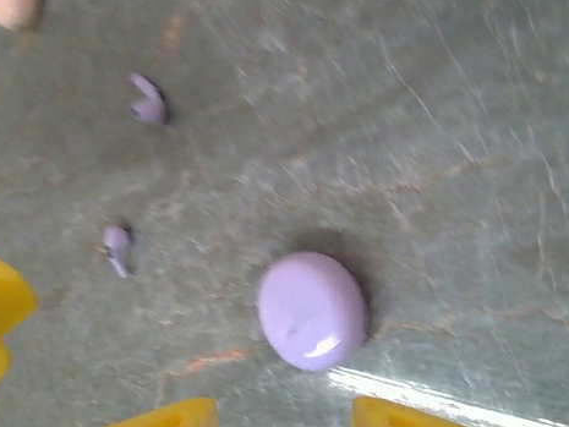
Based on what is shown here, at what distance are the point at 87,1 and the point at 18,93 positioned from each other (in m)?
0.11

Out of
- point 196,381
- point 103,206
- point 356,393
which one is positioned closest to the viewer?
point 356,393

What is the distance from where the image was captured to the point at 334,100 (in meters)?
0.19

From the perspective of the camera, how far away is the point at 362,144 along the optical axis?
18.7cm

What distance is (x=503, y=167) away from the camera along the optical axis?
157 millimetres

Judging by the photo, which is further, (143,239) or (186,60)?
(143,239)

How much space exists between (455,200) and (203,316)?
152mm

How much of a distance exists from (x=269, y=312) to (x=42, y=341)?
283mm

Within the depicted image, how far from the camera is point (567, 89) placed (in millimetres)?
144

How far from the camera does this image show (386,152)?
18.2 cm

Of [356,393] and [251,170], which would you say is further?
[251,170]

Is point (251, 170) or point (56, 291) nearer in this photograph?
point (251, 170)

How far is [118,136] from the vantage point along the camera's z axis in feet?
0.94

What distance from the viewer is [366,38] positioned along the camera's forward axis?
0.18m

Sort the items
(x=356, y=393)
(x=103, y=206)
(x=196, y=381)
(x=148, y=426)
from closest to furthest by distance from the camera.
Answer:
(x=148, y=426)
(x=356, y=393)
(x=196, y=381)
(x=103, y=206)

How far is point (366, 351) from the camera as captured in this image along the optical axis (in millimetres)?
197

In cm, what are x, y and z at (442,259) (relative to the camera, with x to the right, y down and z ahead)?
(5.7, 1.7, 17.3)

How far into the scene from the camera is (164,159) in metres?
0.26

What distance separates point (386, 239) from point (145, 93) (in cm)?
16.1

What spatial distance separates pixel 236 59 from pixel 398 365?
0.497ft

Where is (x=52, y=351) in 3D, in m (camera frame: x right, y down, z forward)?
(-0.191, 0.114, 0.385)

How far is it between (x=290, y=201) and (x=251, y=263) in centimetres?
4.0

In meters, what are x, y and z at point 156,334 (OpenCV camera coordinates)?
(-0.079, 0.075, 0.290)
